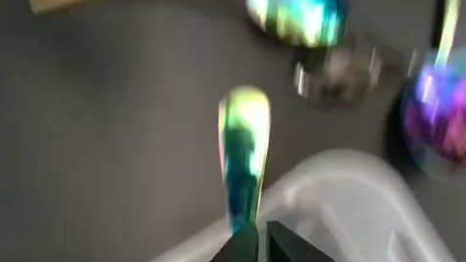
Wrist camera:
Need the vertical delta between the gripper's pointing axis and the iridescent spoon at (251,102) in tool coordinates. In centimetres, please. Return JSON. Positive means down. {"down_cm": -3.2}
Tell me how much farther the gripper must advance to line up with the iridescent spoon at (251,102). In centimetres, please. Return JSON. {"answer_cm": 10.3}
